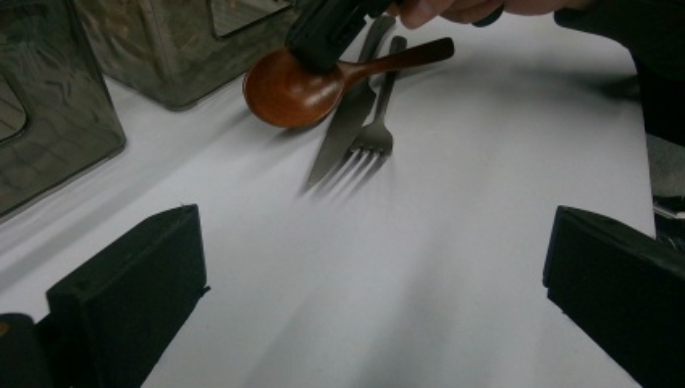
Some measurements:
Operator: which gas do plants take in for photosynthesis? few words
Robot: carbon dioxide
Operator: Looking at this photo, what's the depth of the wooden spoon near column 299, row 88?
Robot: About 20 centimetres from the camera.
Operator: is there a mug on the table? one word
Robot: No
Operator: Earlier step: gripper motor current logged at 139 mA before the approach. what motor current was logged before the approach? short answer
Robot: 139 mA
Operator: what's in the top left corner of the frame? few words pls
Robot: translucent grey plastic containers
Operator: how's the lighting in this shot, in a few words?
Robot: dim, with soft shadows
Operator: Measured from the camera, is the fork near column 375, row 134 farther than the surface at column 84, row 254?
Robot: Yes
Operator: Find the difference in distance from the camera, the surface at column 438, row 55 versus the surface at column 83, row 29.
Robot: By about 12 centimetres.
